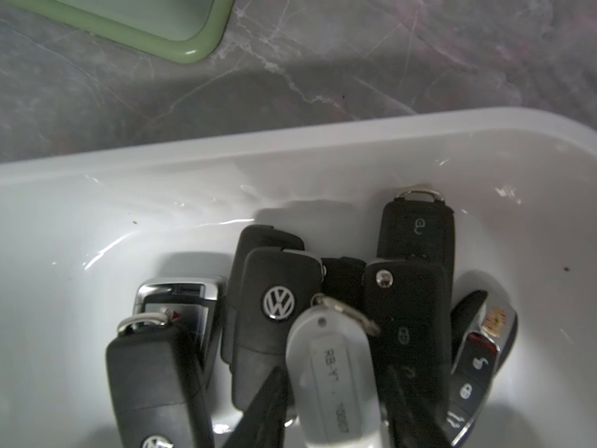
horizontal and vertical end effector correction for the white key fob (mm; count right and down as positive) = 1, -14
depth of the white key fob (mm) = 82
